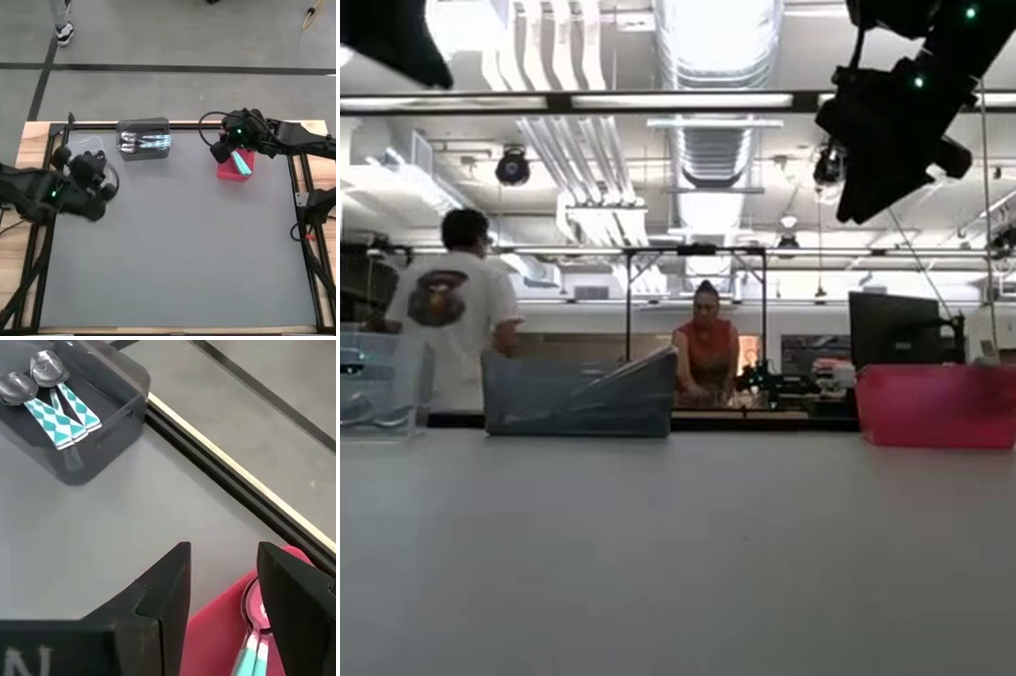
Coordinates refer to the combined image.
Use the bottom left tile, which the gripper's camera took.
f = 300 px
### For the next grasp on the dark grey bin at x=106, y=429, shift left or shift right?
Left, as far as I can tell.

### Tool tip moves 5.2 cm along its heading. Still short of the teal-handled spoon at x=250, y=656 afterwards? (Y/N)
Y

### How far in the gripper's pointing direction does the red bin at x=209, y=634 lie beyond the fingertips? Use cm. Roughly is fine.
13 cm.

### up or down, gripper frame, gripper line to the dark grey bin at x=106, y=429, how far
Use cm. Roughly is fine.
Looks like 2 cm up.

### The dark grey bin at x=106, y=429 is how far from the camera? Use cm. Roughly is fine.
The camera is 29 cm from the dark grey bin at x=106, y=429.

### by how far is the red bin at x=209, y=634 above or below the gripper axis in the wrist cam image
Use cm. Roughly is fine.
The red bin at x=209, y=634 is 16 cm down.

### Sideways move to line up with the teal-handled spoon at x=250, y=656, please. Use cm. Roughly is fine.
3 cm right, more or less.

